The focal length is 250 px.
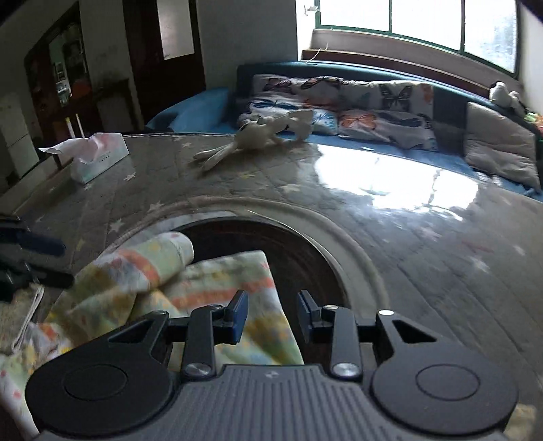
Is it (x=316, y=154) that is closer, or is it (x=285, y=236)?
(x=285, y=236)

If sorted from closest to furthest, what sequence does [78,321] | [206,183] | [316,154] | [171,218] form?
[78,321]
[171,218]
[206,183]
[316,154]

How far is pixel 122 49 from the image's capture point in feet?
5.41

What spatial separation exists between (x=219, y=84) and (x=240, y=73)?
0.955 ft

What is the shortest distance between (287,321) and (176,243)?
0.393 feet

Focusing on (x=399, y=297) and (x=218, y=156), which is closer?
(x=399, y=297)

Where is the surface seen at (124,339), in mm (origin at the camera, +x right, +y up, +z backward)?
(-49, -35, -69)

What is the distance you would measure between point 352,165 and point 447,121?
4.615 feet

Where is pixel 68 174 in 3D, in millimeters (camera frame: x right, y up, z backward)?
(-485, 145, -444)

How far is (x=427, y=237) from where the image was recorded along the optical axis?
9.47 inches

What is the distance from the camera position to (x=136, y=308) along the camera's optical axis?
0.583 feet

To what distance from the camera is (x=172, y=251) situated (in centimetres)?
21.3

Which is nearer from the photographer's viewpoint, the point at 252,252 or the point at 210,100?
the point at 252,252

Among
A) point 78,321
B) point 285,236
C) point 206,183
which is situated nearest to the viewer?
point 78,321

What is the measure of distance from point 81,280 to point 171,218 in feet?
0.43

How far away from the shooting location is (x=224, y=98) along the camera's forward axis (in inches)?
57.82

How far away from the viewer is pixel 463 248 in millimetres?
224

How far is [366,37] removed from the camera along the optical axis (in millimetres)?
1518

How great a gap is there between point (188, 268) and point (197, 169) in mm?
205

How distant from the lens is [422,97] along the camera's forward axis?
1.13 meters

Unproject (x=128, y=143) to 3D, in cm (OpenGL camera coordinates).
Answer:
(-34.7, 22.2, -51.4)

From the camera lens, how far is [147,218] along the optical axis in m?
0.29

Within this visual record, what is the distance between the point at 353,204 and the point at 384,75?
1.45 m
